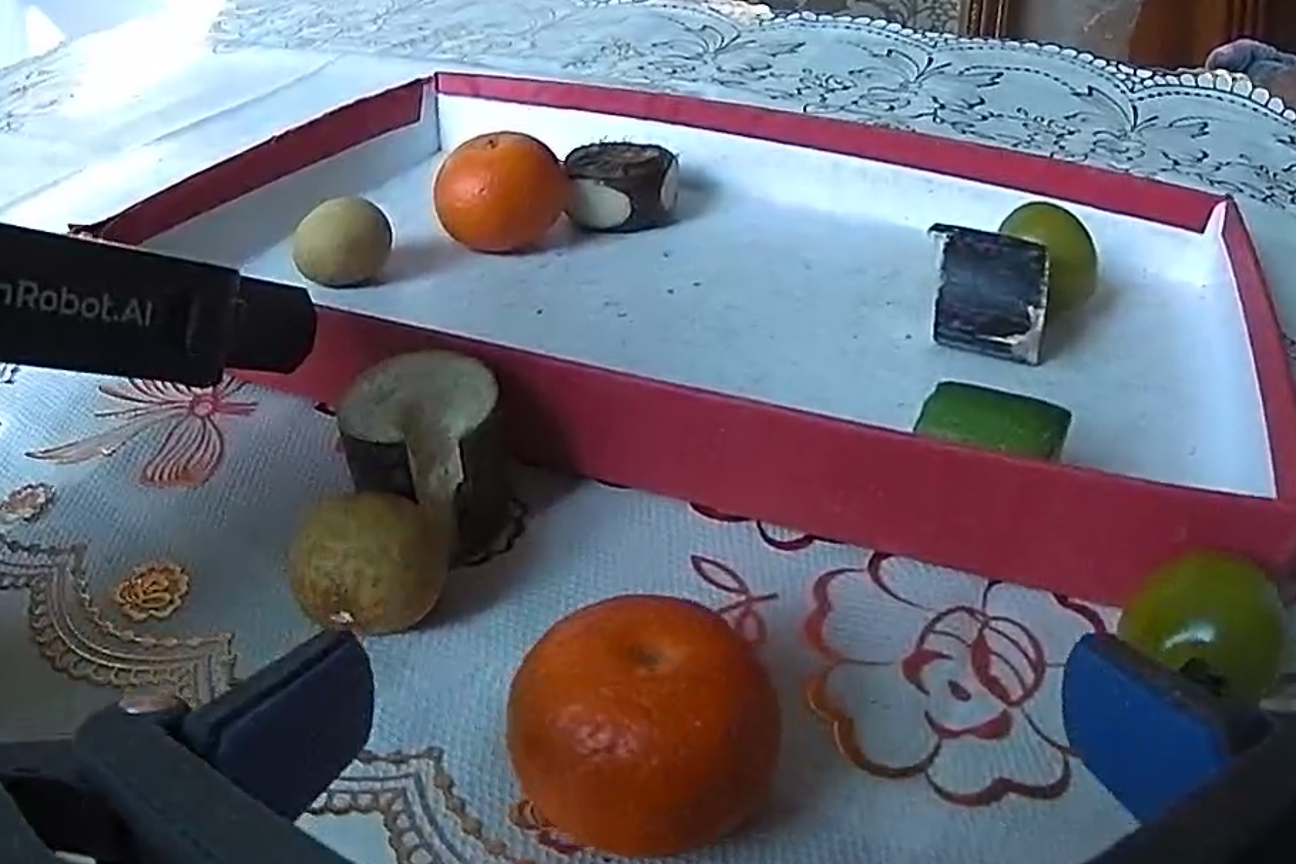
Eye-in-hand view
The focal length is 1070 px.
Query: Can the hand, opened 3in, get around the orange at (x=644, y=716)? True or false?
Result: True.
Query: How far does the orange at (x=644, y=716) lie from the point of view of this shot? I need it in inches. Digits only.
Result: 5.5
